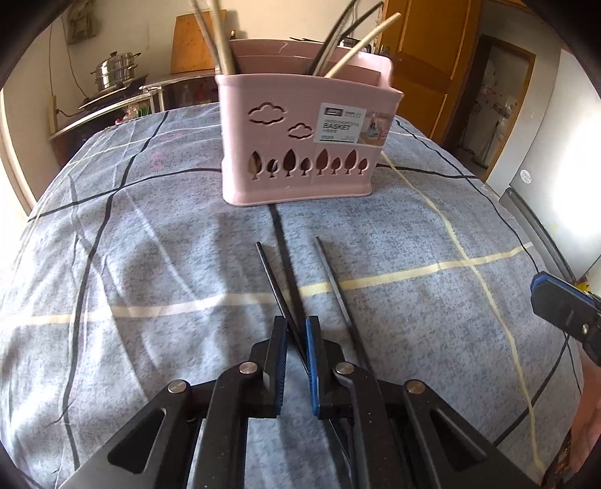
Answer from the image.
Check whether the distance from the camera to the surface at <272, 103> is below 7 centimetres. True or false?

False

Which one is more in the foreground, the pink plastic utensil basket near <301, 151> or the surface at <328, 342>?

The surface at <328, 342>

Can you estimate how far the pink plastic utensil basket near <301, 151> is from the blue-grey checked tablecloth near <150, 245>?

Approximately 13.7 centimetres

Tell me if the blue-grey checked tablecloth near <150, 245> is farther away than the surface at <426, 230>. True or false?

False

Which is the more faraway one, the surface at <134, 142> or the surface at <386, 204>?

The surface at <134, 142>

